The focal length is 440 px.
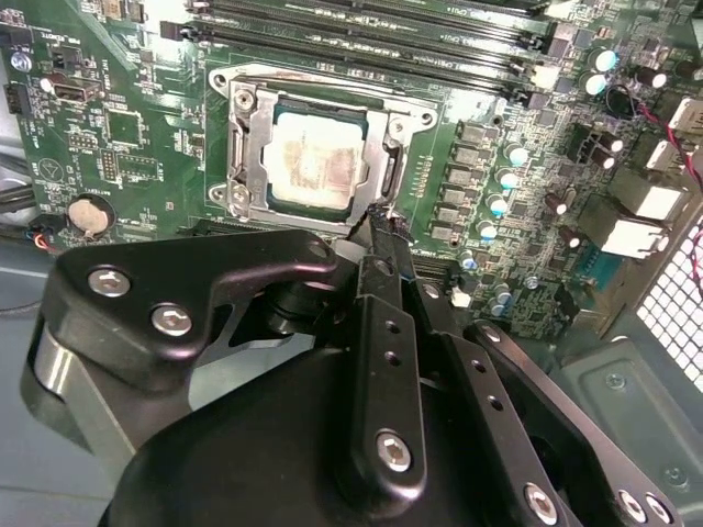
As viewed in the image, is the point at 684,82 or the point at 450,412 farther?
the point at 684,82

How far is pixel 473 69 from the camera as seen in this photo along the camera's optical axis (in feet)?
0.61

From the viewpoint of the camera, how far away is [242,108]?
0.19 m

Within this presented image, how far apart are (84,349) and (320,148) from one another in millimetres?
151

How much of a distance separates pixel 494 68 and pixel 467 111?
0.02 metres

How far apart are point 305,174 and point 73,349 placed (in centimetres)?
15.1

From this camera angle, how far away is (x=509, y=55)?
0.18m

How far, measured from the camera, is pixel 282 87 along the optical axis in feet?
0.62

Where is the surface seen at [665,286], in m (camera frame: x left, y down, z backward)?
(-0.142, 0.011, -0.193)

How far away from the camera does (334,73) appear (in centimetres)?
18.8

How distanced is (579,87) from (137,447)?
209 millimetres

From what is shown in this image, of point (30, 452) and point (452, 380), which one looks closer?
point (452, 380)

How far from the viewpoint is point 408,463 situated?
6.2cm

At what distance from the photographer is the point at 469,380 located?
0.09m

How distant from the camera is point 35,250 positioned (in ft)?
0.85

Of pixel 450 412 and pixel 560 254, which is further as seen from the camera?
pixel 560 254

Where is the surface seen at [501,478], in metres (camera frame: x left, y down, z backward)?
(-0.023, 0.033, -0.066)

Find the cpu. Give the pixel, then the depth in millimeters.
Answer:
(316,158), 202 millimeters
